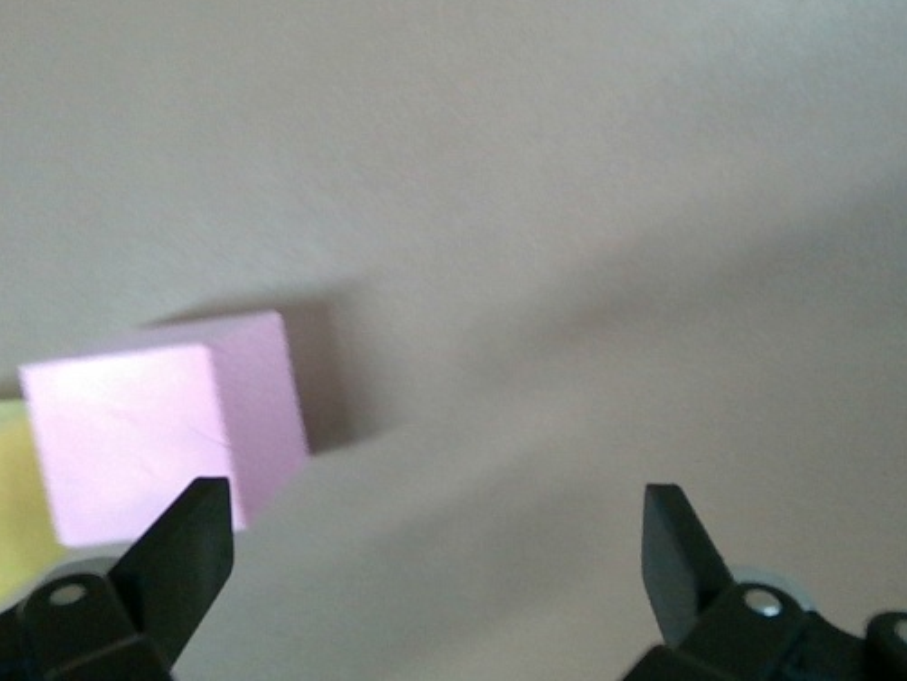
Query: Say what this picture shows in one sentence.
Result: The picture shows a gripper's two black fingers over a plain light surface, with a pink block and part of a yellow one on the left.
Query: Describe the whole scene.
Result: A pink block sits on a plain greyish surface at the left, with part of a yellow block beside it at the edge of the view. Two black gripper fingers reach in from the bottom corners. The rest of the surface is empty apart from soft shadows.
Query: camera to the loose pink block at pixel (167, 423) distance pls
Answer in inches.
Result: 8 inches
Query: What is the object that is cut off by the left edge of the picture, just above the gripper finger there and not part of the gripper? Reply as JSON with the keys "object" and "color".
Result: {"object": "block", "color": "yellow"}
